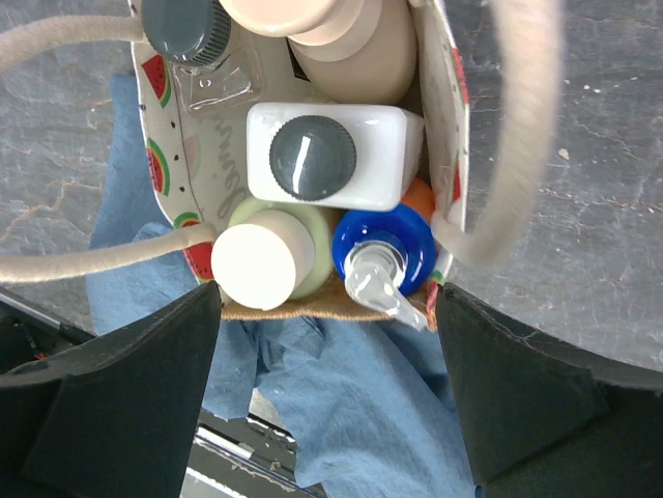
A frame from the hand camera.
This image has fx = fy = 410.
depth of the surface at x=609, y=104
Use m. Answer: Its depth is about 0.281 m.
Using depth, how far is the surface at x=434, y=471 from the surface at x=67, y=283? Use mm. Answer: Estimated: 442 mm.
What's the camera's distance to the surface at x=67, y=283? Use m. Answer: Its depth is about 0.470 m.
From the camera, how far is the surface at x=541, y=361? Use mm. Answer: It's about 80 mm away.
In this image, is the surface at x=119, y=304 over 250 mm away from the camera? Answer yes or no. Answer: yes
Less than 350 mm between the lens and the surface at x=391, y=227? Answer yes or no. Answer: yes
